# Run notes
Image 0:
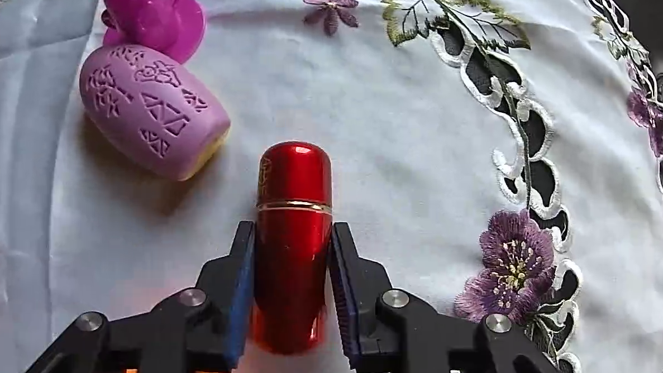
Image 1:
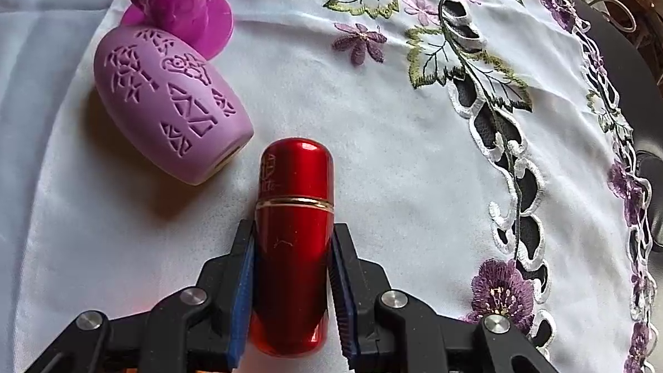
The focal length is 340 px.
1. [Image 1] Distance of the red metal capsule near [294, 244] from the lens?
4.0 inches
